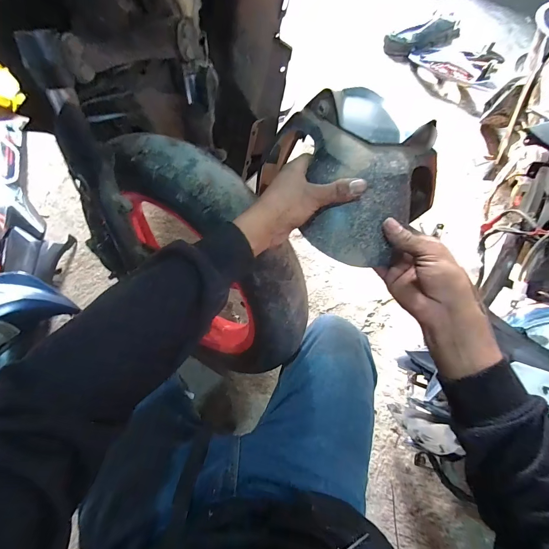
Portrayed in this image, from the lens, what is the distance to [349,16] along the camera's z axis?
1.322 meters

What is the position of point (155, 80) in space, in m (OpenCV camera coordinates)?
(-0.197, -0.321, 0.497)

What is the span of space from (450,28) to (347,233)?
153.2 cm

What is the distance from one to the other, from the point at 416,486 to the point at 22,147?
1512 millimetres

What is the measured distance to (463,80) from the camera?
1.183 m

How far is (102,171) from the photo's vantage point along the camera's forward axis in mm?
368

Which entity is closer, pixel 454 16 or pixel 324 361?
pixel 324 361

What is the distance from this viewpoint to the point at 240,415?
73.7 centimetres

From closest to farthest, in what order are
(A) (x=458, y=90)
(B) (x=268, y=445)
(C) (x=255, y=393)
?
1. (B) (x=268, y=445)
2. (C) (x=255, y=393)
3. (A) (x=458, y=90)

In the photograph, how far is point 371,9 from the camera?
1.326 metres

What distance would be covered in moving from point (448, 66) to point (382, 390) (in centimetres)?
126.8

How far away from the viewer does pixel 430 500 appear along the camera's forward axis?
68.4cm

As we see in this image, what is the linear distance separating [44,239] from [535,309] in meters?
1.168

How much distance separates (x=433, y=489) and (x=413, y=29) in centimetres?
162.9

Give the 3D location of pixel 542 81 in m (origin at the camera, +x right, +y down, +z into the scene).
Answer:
(0.596, -0.429, 0.670)

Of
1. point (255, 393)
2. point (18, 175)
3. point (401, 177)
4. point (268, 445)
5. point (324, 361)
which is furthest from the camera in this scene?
point (18, 175)

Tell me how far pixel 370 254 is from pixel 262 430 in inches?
14.05

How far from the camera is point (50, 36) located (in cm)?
28.6

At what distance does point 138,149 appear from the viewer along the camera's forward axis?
421 mm

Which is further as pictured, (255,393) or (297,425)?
(255,393)

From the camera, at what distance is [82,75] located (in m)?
0.311

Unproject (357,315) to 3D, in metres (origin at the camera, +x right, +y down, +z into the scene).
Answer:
(0.237, 0.117, 0.857)

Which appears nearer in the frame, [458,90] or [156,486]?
[156,486]
